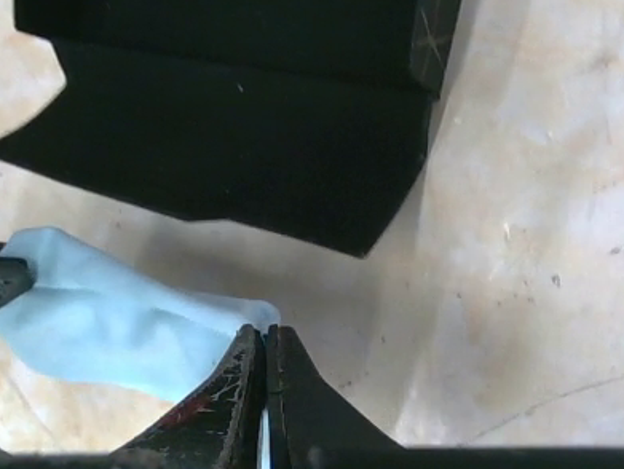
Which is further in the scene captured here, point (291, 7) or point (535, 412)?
point (291, 7)

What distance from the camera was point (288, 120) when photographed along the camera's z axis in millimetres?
204

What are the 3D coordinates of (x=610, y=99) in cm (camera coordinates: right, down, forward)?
(8.1, -3.6, 17.3)

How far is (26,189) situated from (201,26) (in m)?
0.111

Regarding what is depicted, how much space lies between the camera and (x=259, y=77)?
21.3cm

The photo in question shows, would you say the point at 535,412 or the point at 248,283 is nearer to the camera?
the point at 535,412

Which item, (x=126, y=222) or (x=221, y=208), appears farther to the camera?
(x=126, y=222)

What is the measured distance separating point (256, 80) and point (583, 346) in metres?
0.131

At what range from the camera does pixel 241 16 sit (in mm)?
220

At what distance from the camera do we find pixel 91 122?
0.776ft

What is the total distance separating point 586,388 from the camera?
0.173 metres

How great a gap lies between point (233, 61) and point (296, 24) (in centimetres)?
2.6

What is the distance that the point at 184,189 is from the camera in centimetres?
20.3

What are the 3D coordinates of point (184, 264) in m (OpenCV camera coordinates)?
(-0.048, 0.011, 0.232)

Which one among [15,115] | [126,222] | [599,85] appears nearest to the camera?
[599,85]

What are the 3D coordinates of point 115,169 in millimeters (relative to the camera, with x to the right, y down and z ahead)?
(-69, -23, 217)

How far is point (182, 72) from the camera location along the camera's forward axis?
0.227m

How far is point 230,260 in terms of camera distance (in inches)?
8.81

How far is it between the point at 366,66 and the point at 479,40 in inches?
1.35

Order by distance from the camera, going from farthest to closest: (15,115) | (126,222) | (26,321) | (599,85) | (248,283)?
1. (15,115)
2. (126,222)
3. (248,283)
4. (26,321)
5. (599,85)

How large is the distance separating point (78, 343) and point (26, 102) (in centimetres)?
13.5

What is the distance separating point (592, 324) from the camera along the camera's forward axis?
0.173 m

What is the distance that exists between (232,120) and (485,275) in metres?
0.097
